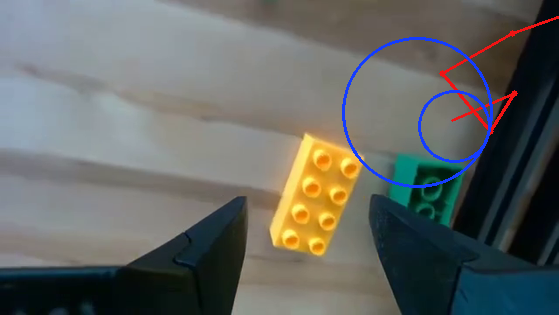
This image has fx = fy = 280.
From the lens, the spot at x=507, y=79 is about 17.4 cm away.
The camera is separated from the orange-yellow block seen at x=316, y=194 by 15.0 cm.
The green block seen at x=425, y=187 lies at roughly 16.5 cm from the camera.
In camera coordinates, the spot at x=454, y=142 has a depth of 18.0 cm.
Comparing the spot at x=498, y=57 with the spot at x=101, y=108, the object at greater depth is the spot at x=498, y=57.
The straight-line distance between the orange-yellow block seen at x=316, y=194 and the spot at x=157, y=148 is 9.0 cm.
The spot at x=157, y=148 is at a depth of 15.5 cm.
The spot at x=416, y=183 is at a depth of 16.4 cm.
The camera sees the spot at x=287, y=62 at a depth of 15.3 cm.
